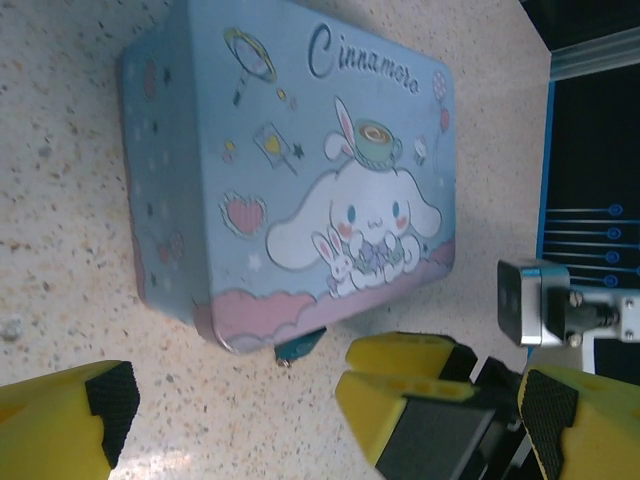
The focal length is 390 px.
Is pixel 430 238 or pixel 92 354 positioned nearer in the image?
pixel 92 354

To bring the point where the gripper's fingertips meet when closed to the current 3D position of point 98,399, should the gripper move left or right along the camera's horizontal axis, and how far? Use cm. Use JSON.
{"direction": "left", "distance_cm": 4.7}

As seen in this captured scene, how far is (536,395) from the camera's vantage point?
87mm

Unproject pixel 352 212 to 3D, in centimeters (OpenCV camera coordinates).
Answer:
(1.5, -1.2, 17.6)

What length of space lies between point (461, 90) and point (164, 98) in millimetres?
358

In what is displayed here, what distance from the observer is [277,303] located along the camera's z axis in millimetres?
146

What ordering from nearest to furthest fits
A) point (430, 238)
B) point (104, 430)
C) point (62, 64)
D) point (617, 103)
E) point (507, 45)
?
point (104, 430) → point (62, 64) → point (430, 238) → point (507, 45) → point (617, 103)

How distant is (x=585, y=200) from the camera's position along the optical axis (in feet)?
2.09

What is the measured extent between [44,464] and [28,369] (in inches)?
4.44

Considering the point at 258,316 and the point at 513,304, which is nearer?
the point at 258,316

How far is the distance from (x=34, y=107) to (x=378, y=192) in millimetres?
149

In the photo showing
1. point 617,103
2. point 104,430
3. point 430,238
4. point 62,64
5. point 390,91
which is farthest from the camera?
point 617,103

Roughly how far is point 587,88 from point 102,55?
0.76m

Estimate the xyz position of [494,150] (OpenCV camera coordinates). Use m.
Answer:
(0.217, -0.110, 0.480)

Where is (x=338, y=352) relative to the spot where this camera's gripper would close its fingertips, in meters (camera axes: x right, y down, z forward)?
(0.012, 0.049, 0.194)

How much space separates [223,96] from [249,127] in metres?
0.01

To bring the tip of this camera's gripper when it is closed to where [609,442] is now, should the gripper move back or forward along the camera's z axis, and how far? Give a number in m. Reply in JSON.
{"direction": "back", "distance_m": 0.028}

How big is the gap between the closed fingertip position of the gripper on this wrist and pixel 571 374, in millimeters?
53

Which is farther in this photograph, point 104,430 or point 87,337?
point 87,337

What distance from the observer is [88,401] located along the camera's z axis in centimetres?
7.7

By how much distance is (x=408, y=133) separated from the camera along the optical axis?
0.669 ft

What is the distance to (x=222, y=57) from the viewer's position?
12.8 cm

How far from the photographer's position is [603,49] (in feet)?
2.03

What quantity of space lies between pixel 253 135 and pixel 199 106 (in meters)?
0.02

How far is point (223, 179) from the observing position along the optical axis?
5.09 inches

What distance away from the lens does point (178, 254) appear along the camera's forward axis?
0.471ft

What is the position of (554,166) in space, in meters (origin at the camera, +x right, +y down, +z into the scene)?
(0.410, -0.128, 0.675)
